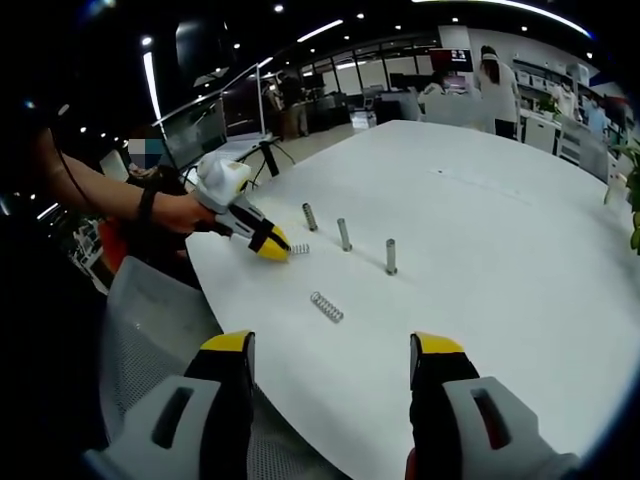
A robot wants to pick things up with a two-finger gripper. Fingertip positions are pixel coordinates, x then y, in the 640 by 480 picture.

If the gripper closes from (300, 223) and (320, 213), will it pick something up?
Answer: Yes

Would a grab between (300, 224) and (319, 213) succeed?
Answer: Yes

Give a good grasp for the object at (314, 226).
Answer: [[297, 225], [323, 211]]

